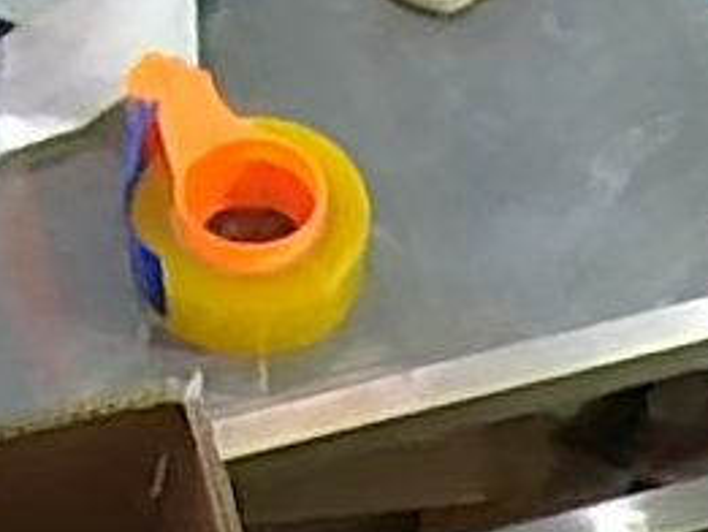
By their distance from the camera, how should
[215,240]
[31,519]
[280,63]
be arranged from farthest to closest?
1. [31,519]
2. [280,63]
3. [215,240]

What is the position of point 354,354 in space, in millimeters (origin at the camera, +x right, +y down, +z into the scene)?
(0, 50, 1030)

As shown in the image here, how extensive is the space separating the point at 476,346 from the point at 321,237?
0.10 metres

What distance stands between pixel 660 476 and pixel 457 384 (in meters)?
0.43

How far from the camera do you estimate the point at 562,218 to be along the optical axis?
3.527 ft

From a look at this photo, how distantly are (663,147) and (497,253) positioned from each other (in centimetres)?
12.9

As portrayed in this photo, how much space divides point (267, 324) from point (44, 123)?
20.6 cm

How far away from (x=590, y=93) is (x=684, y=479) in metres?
0.40

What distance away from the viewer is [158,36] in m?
1.12

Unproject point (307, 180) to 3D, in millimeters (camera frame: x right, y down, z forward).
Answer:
(-26, -47, 1021)

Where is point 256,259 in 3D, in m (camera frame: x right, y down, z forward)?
(-0.053, -0.004, 0.991)

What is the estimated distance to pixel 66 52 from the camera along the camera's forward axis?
44.15 inches

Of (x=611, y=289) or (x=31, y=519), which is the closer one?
(x=611, y=289)

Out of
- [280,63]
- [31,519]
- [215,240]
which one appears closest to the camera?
[215,240]

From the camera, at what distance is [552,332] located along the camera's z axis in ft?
3.39

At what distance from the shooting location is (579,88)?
44.31 inches

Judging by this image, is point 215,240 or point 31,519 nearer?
point 215,240

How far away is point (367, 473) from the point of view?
1.28 meters

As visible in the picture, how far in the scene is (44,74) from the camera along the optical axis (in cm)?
111.5

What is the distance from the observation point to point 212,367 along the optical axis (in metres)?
1.01

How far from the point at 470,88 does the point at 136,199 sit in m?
0.23

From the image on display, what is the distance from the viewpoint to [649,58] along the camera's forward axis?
1.15 metres
